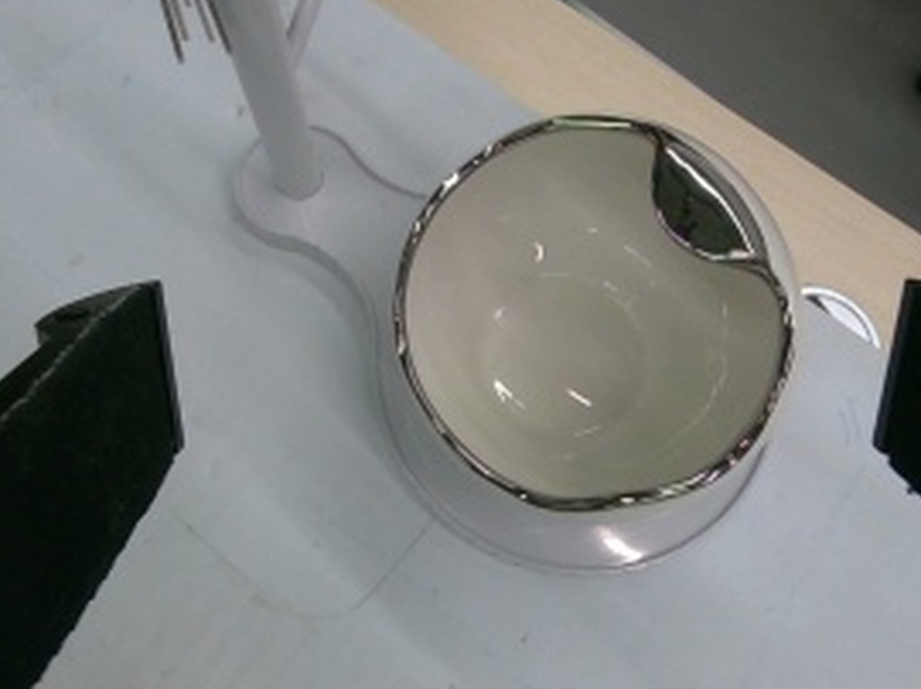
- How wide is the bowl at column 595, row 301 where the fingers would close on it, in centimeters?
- 12.0 centimeters
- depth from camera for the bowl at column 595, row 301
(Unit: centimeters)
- 31.1 centimeters
